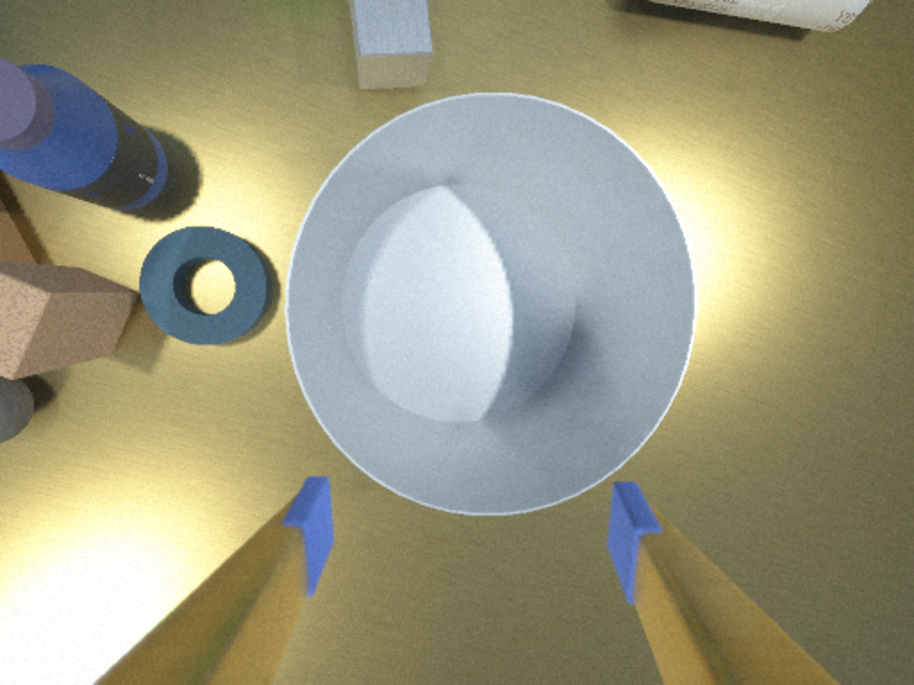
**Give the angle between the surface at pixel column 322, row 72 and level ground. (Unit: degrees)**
0

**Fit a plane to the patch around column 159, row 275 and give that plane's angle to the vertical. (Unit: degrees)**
90

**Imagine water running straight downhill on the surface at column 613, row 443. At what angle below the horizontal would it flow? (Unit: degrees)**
86

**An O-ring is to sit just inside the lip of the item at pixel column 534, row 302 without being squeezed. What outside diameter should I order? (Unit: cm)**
18.2

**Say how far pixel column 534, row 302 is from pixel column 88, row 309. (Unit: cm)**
24.0

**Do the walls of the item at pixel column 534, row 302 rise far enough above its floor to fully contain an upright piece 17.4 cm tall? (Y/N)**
N.

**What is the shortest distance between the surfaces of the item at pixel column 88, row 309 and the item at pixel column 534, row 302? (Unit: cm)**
9.4

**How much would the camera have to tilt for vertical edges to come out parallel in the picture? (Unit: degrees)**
79

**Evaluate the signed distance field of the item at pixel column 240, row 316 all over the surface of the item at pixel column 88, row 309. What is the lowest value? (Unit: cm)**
0.7

